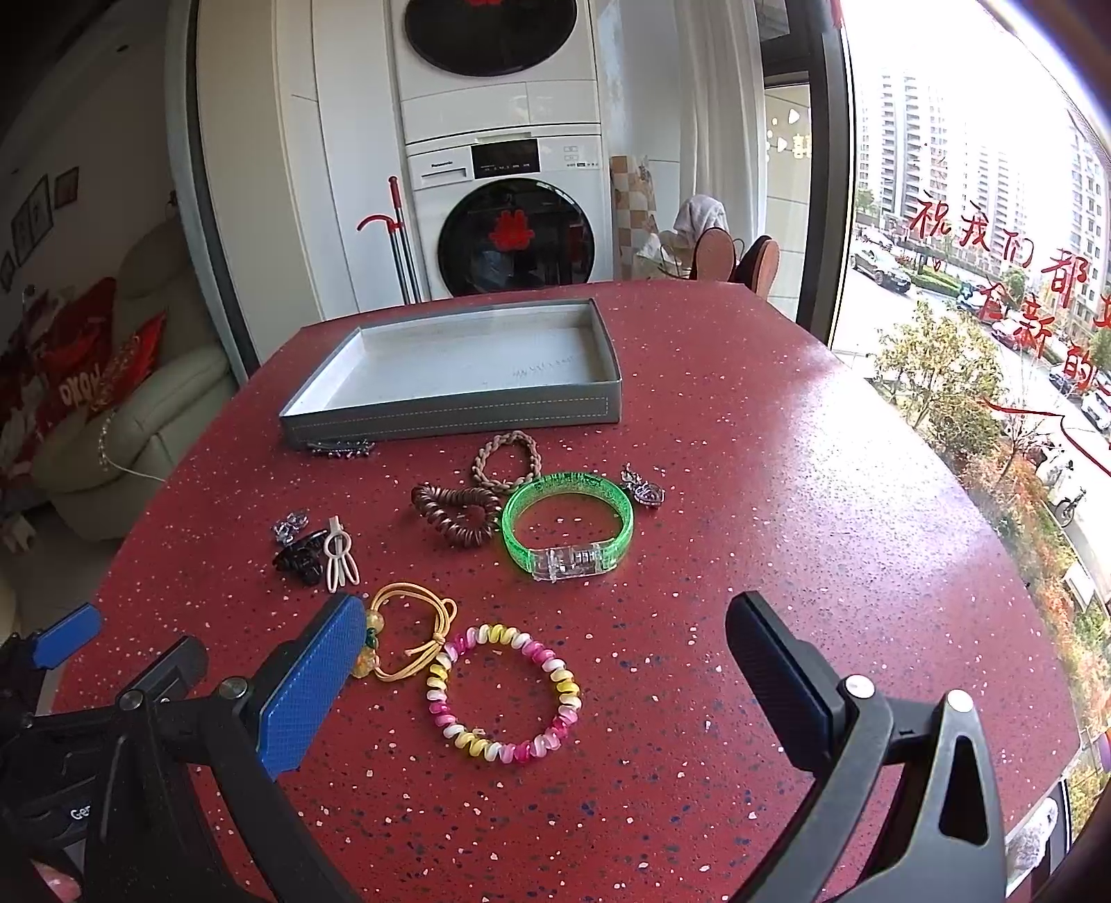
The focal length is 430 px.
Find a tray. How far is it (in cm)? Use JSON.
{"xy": [452, 415], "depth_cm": 31.9}
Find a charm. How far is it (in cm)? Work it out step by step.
Location: (641, 486)
Edges: (620, 476), (661, 504)
Size in the image = √((661 − 620)² + (504 − 476)²) = 50 px
Real size ≈ 3.2 cm
Depth = focal length × real size ÷ size in the image = 430 × 3.2 ÷ 50 = 27.5 cm
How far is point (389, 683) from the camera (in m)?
0.180
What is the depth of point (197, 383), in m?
0.888
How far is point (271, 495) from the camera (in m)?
0.296
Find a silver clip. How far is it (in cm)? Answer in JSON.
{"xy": [339, 448], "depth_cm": 32.3}
